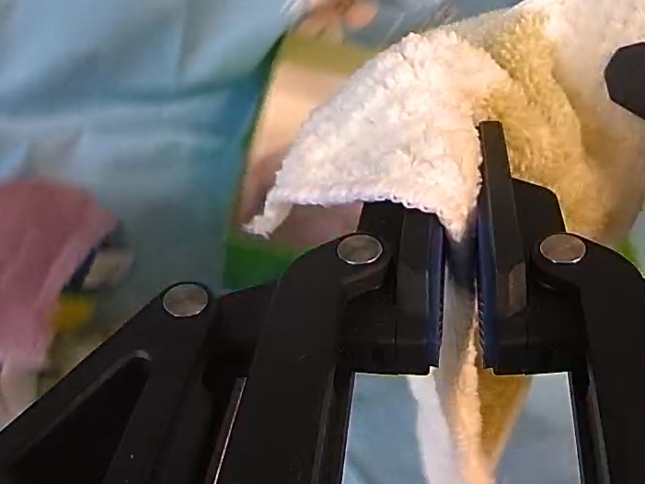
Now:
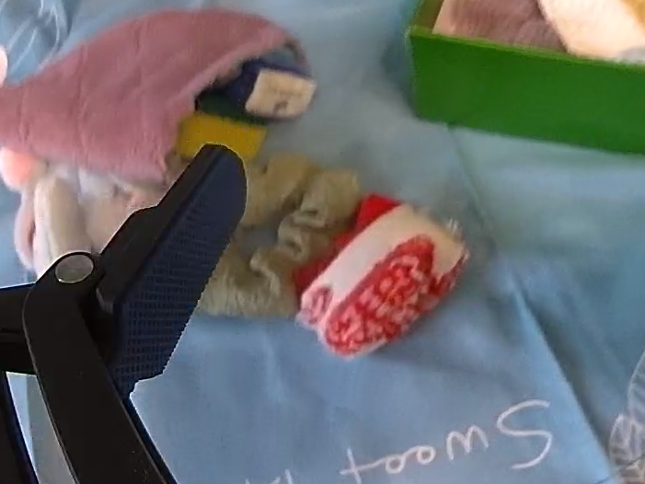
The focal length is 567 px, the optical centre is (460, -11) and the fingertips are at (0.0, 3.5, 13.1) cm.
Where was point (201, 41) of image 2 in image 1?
[43, 223]
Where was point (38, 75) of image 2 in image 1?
out of view
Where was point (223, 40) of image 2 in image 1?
[61, 222]
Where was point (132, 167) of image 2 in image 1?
[16, 355]
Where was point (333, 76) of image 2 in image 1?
[141, 244]
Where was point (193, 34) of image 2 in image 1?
[34, 213]
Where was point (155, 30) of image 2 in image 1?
[0, 206]
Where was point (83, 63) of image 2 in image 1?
out of view
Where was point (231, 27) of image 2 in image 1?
[63, 204]
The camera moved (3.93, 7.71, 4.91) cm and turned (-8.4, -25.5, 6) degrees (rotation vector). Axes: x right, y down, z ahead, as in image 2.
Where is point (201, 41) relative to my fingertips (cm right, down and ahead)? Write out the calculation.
Match in image 1: (43, 223)
Lens distortion: too large to triangulate
Depth: about 26.0 cm
Right of the camera: about -12.9 cm
Down from the camera: about 2.6 cm
From the fingertips = (right, down, depth) - fingertips = (-12.9, 2.6, 26.0) - (0.0, 3.5, 13.1) = (-12.9, -0.9, 12.9) cm
Between the fingers? no
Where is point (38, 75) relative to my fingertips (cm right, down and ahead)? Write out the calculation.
Match in image 1: out of view, so can't triangulate
Depth: about 22.2 cm
Right of the camera: about -21.0 cm
Down from the camera: about 4.3 cm
From the fingertips = (right, down, depth) - fingertips = (-21.0, 4.3, 22.2) - (0.0, 3.5, 13.1) = (-21.0, 0.8, 9.1) cm
Between the fingers? no
